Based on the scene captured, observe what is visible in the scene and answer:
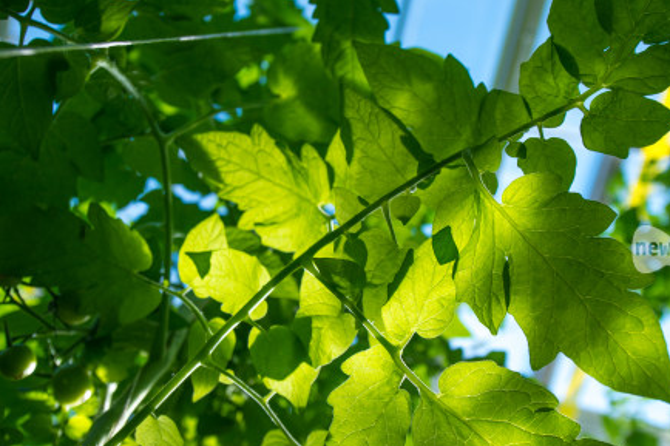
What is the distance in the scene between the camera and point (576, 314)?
35 cm

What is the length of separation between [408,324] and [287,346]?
0.25 ft

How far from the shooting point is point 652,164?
179 centimetres

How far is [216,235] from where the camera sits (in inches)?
17.1

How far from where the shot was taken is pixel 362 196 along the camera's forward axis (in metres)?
0.39

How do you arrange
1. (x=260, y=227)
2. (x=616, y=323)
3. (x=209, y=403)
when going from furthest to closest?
(x=209, y=403)
(x=260, y=227)
(x=616, y=323)

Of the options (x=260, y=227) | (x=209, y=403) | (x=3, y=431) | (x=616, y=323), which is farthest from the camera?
(x=209, y=403)

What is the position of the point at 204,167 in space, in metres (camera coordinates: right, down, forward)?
(-0.08, -0.03, 0.42)

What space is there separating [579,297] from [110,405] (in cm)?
34

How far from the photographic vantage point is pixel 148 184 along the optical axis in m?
0.79

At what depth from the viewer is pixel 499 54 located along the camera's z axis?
2.28 meters

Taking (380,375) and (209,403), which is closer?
(380,375)

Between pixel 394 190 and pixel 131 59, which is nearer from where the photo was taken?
pixel 394 190

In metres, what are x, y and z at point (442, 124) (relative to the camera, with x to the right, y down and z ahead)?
(0.06, -0.05, 0.37)

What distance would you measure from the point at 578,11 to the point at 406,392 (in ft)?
0.71

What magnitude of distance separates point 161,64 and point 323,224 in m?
0.17

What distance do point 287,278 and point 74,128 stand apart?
18 cm

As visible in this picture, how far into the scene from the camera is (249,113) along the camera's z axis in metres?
0.61

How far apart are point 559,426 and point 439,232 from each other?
121 mm

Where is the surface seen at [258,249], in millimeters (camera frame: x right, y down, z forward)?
(-54, 19, 511)

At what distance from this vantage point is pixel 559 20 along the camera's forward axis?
0.36 m

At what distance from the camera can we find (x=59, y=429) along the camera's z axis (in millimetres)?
608

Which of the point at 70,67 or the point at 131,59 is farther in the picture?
the point at 131,59
